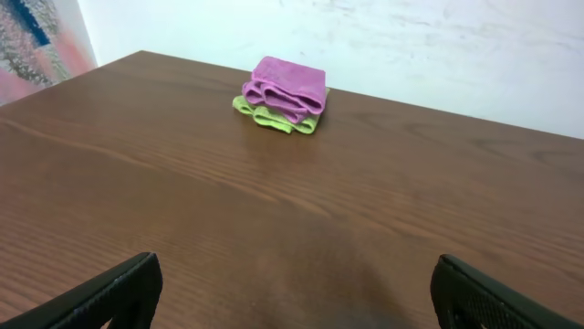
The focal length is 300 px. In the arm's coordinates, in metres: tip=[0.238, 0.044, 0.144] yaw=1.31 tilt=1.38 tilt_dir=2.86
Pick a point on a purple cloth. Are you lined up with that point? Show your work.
Purple cloth: pixel (286, 86)
Going straight down, the gripper lands: below the image
Gap right in the image ≈ -0.002 m
Gap up in the image ≈ 0.364 m
Image right, in the arm's axes = (cos(yaw), sin(yaw)) = (cos(1.31), sin(1.31)) = (0.258, 0.966)
Image up, in the arm's axes = (-sin(yaw), cos(yaw)) = (-0.966, 0.258)
Move = gap right × image right + gap up × image up = -0.002 × (0.258, 0.966) + 0.364 × (-0.966, 0.258) = (-0.352, 0.092) m
Target = tip + move = (0.238, 0.044) + (-0.352, 0.092) = (-0.114, 0.136) m
Distance to move = √((-0.352)² + 0.092²) = 0.364 m
Lined up (within 0.02 m)? 0.364 ≥ 0.02, so no
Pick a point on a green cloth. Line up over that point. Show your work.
Green cloth: pixel (268, 117)
Going straight down, the gripper lands: below the image
Gap right in the image ≈ -0.025 m
Gap up in the image ≈ 0.344 m
Image right, in the arm's axes = (cos(yaw), sin(yaw)) = (cos(1.31), sin(1.31)) = (0.258, 0.966)
Image up, in the arm's axes = (-sin(yaw), cos(yaw)) = (-0.966, 0.258)
Move = gap right × image right + gap up × image up = -0.025 × (0.258, 0.966) + 0.344 × (-0.966, 0.258) = (-0.339, 0.065) m
Target = tip + move = (0.238, 0.044) + (-0.339, 0.065) = (-0.101, 0.109) m
Distance to move = √((-0.339)² + 0.065²) = 0.345 m
Lined up before the move (within 0.02 m)? 0.345 ≥ 0.02, so no
